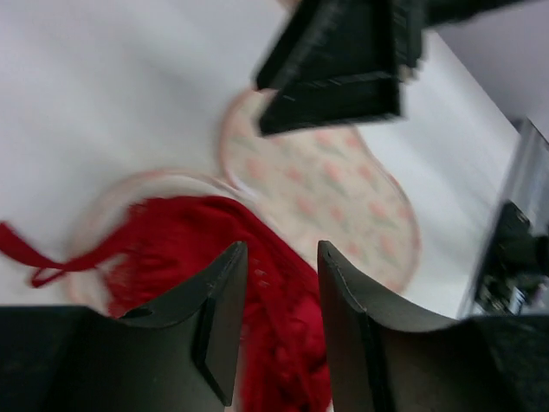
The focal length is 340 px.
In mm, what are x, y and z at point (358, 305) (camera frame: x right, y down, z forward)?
(20, 23, 79)

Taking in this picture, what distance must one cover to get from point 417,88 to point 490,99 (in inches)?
7.86

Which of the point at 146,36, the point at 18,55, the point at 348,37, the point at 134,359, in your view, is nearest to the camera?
the point at 134,359

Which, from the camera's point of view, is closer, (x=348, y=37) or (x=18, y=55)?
(x=348, y=37)

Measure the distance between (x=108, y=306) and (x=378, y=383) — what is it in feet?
0.878

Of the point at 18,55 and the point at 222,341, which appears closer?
the point at 222,341

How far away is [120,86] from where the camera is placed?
1.094ft

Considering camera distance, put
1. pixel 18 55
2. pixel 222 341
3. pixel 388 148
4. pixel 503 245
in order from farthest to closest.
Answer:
1. pixel 503 245
2. pixel 388 148
3. pixel 18 55
4. pixel 222 341

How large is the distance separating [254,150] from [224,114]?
51 millimetres

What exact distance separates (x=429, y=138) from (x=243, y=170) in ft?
1.036

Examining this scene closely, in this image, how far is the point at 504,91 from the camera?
0.648 metres

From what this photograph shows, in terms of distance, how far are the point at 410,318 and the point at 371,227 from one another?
0.381 metres

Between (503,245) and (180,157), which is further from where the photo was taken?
(503,245)

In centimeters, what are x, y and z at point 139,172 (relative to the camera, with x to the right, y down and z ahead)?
(-12.9, -3.2, 32.6)

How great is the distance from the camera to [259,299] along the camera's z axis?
30.4cm

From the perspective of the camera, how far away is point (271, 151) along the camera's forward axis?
15.46 inches

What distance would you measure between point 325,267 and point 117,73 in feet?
1.038

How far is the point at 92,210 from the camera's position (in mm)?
302

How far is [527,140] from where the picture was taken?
25.38 inches

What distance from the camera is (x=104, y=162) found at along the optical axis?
314 millimetres

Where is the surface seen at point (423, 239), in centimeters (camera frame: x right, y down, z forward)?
(20.8, 4.7, 47.0)

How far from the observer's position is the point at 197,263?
30.5cm

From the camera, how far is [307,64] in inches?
6.99
